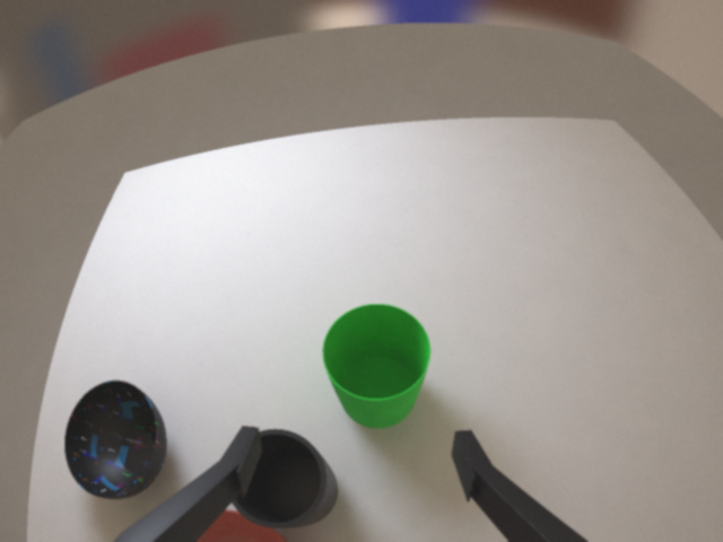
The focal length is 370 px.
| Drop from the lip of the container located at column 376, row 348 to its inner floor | 95 mm |
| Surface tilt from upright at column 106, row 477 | 46 degrees |
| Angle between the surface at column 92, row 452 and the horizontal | 51 degrees |
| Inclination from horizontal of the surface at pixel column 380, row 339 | 88 degrees |
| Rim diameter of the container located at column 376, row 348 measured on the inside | 83 mm |
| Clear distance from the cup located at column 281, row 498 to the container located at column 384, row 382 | 45 mm |
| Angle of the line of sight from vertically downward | 39 degrees |
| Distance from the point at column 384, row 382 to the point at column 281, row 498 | 155 mm |
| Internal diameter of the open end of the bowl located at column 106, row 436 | 122 mm |
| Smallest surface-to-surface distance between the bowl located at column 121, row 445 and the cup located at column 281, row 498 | 87 mm |
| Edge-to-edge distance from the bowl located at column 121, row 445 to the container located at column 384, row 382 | 171 mm |
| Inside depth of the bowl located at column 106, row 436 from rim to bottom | 55 mm |
